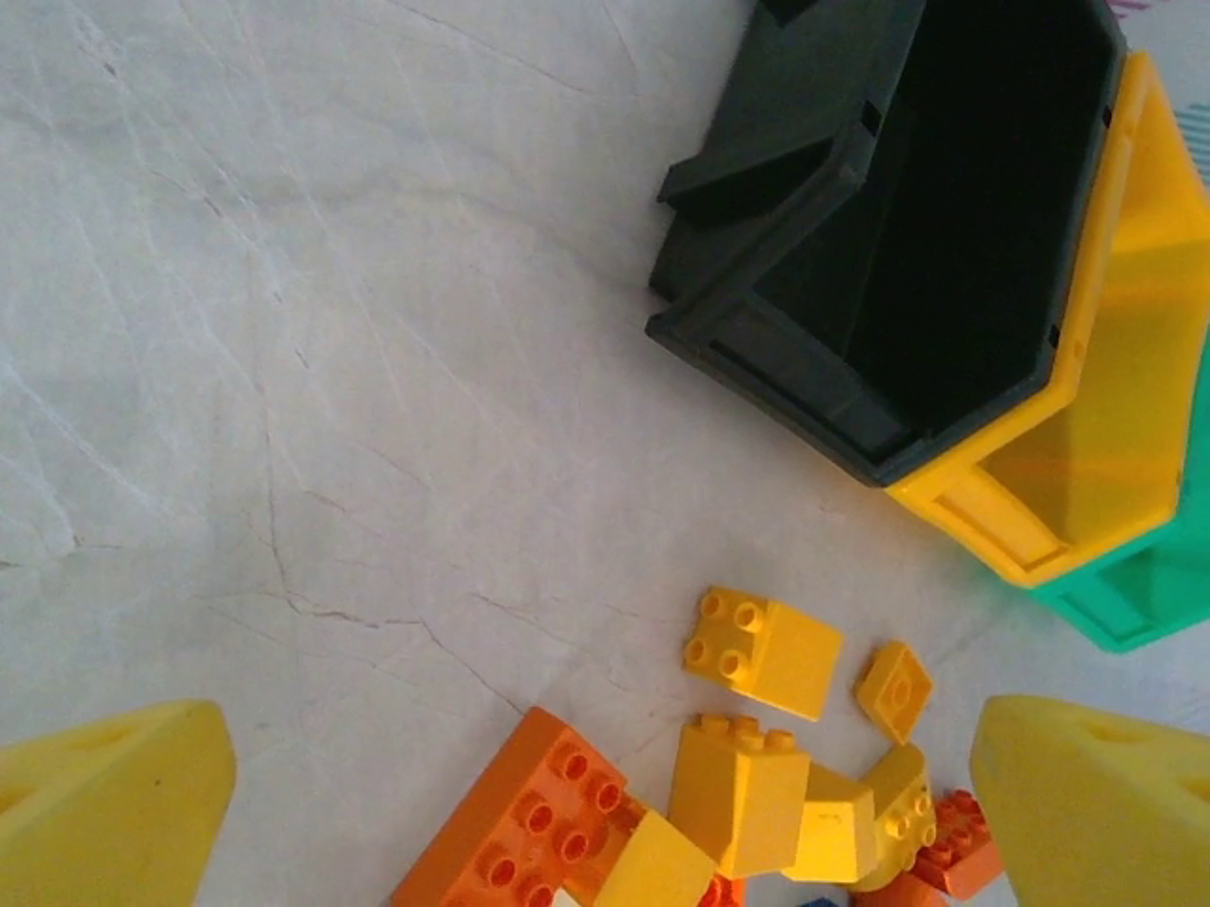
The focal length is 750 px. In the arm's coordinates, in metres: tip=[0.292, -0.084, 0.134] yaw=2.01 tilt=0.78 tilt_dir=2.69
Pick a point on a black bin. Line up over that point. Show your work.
Black bin: at (866, 256)
Where the gripper would land: (315, 599)
Error right in the image ≈ 0.218 m
Error up in the image ≈ 0.119 m
Image right, in the arm's axes = (cos(yaw), sin(yaw)) = (cos(2.01), sin(2.01)) = (-0.425, 0.905)
Image up, in the arm's axes = (-sin(yaw), cos(yaw)) = (-0.905, -0.425)
Move = error right × image right + error up × image up = 0.218 × (-0.425, 0.905) + 0.119 × (-0.905, -0.425) = (-0.200, 0.147) m
New position = tip + move = (0.292, -0.084) + (-0.200, 0.147) = (0.092, 0.063) m
Distance to move = √((-0.200)² + 0.147²) = 0.248 m
Lined up before moving (within 0.02 m)? 0.248 ≥ 0.02, so no
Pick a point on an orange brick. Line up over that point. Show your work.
Orange brick: at (532, 821)
Where the gripper would land: (315, 599)
Error right in the image ≈ 0.052 m
Error up in the image ≈ -0.064 m
Image right, in the arm's axes = (cos(yaw), sin(yaw)) = (cos(2.01), sin(2.01)) = (-0.425, 0.905)
Image up, in the arm's axes = (-sin(yaw), cos(yaw)) = (-0.905, -0.425)
Move = error right × image right + error up × image up = 0.052 × (-0.425, 0.905) + (-0.064) × (-0.905, -0.425) = (0.036, 0.074) m
New position = tip + move = (0.292, -0.084) + (0.036, 0.074) = (0.328, -0.010) m
Distance to move = √(0.036² + 0.074²) = 0.082 m
Lined up before moving (within 0.02 m)? 0.082 ≥ 0.02, so no
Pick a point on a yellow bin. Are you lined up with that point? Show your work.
Yellow bin: at (1072, 473)
Where the gripper would land: (315, 599)
Error right in the image ≈ 0.316 m
Error up in the image ≈ 0.027 m
Image right, in the arm's axes = (cos(yaw), sin(yaw)) = (cos(2.01), sin(2.01)) = (-0.425, 0.905)
Image up, in the arm's axes = (-sin(yaw), cos(yaw)) = (-0.905, -0.425)
Move = error right × image right + error up × image up = 0.316 × (-0.425, 0.905) + 0.027 × (-0.905, -0.425) = (-0.159, 0.275) m
New position = tip + move = (0.292, -0.084) + (-0.159, 0.275) = (0.133, 0.191) m
Distance to move = √((-0.159)² + 0.275²) = 0.318 m
Lined up (within 0.02 m)? 0.318 ≥ 0.02, so no
